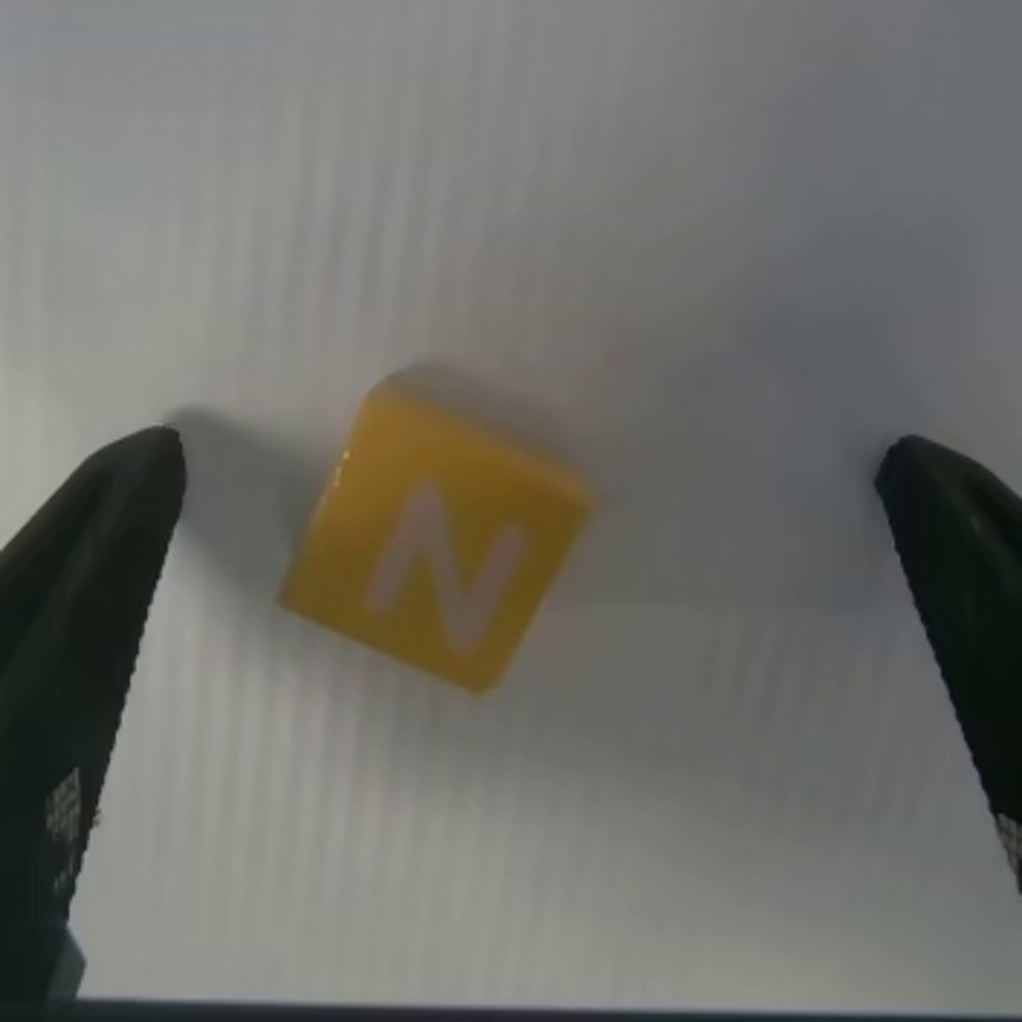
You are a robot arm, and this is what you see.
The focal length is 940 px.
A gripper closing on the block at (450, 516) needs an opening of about 0.03 m.
